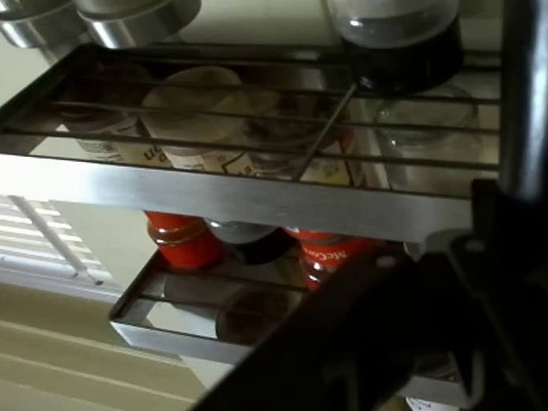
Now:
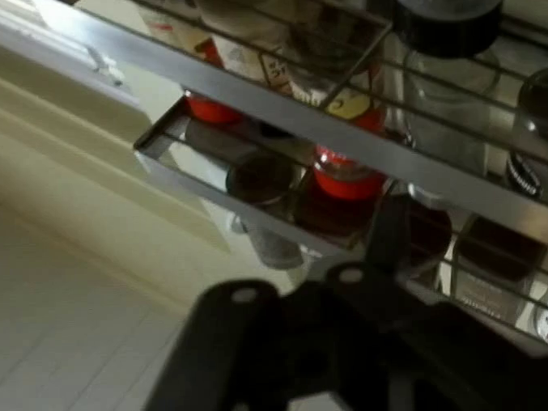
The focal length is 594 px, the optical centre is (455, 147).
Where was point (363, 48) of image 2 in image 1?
[328, 118]
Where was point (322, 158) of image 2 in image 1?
[315, 267]
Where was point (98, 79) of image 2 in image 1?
[78, 285]
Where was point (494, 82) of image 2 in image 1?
[472, 114]
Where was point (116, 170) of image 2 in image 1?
[110, 381]
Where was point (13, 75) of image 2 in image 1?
out of view
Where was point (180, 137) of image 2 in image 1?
[159, 297]
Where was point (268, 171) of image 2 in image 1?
[260, 306]
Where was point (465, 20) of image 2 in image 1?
[423, 42]
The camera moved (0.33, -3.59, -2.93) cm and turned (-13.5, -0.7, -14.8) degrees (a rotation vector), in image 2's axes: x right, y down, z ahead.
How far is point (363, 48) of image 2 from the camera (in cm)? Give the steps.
Same point in image 1: (328, 118)
Lens distortion: small
Without the rotation = (328, 118) rotated by (13.5, 0.7, 14.8) degrees = (360, -58)
Parallax in y = -58 − 48 = -106 px
Pixels from centre = -58 − 147 = -205 px
Depth = (focal length × move down − pixels from centre × move ahead) ÷ parallax = (594 × (-3.59) − (-205) × (-2.93)) ÷ (-106) = (-2132.46 − 600.65) ÷ (-106) = -2733.11 ÷ (-106) = 25.8 cm
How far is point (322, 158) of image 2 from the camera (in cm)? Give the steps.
Same point in image 1: (315, 267)
Lens distortion: small
Without the rotation = (315, 267) rotated by (13.5, 0.7, 14.8) degrees = (317, 89)
Parallax in y = 89 − 158 = -69 px
Pixels from centre = 89 − 147 = -58 px
Depth = (focal length × move down − pixels from centre × move ahead) ÷ parallax = (594 × (-3.59) − (-58) × (-2.93)) ÷ (-69) = (-2132.46 − 169.94) ÷ (-69) = -2302.4 ÷ (-69) = 33.4 cm
